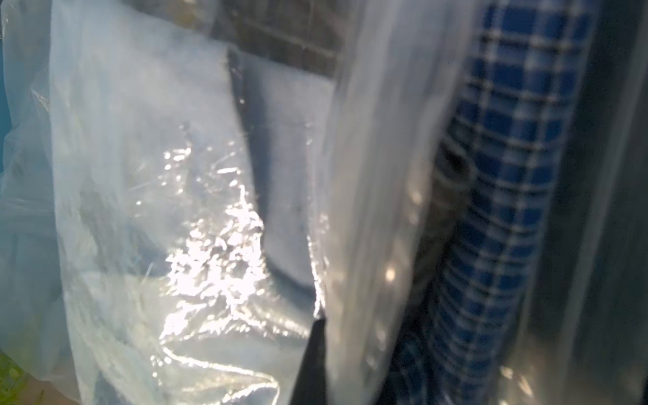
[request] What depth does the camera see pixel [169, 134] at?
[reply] 9.6 centimetres
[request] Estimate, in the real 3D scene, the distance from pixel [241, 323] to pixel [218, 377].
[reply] 2.7 centimetres
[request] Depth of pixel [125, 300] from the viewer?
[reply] 13.6 centimetres
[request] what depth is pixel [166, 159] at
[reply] 10.0 centimetres
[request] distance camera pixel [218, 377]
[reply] 12.9 centimetres
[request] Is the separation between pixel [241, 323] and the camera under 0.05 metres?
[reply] no
